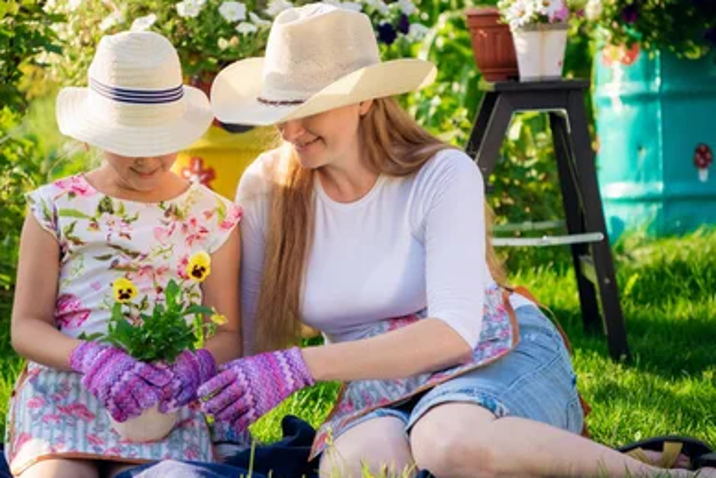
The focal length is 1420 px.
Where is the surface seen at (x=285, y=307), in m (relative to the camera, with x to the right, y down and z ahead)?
(-0.15, 0.14, 2.92)

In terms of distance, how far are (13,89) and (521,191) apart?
2.27 meters

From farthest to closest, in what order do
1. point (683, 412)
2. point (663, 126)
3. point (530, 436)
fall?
point (663, 126), point (683, 412), point (530, 436)

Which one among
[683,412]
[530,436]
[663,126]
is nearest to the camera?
[530,436]

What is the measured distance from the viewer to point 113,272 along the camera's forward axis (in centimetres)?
292

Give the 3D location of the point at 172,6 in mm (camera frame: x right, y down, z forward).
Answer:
(-590, -740, 4530)

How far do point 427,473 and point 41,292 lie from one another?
870 millimetres

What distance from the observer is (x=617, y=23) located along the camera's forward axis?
5.55m

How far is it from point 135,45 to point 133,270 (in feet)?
1.51

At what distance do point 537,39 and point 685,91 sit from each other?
4.78 ft

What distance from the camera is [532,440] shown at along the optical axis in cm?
260

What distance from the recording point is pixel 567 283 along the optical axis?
510cm

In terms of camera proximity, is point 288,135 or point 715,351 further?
point 715,351

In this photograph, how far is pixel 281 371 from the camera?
8.54ft

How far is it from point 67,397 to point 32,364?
0.34 ft

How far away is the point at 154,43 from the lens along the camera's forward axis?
293 cm

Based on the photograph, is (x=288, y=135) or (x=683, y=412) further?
(x=683, y=412)

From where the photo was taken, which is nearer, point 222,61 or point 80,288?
point 80,288

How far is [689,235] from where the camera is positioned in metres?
5.49

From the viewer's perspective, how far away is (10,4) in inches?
158

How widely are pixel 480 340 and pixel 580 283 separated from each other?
174 centimetres

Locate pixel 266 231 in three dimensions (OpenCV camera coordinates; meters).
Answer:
(-0.19, -0.02, 3.01)

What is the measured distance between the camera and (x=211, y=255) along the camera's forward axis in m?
2.96
